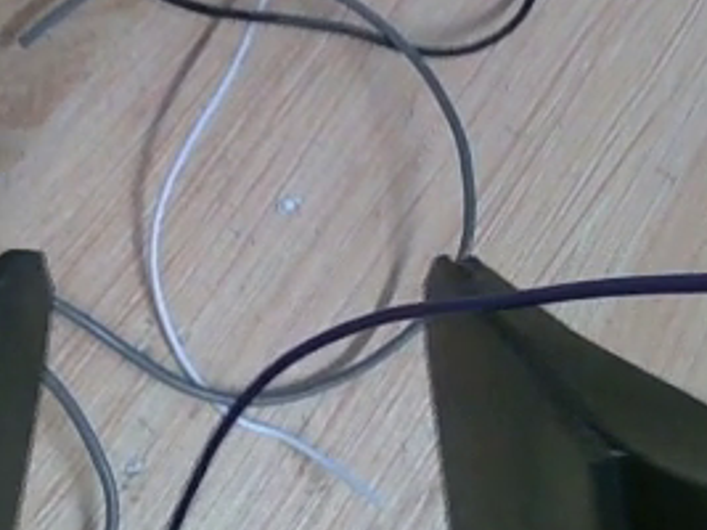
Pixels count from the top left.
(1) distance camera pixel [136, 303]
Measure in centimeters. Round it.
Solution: approximately 22cm
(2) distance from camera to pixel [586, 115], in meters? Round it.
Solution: approximately 0.29m
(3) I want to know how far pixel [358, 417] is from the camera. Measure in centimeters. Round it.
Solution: approximately 25cm
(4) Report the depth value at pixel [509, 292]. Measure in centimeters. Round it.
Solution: approximately 13cm
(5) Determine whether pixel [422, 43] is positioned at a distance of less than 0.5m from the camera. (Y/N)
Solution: Y
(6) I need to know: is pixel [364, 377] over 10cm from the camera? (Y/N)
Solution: Y
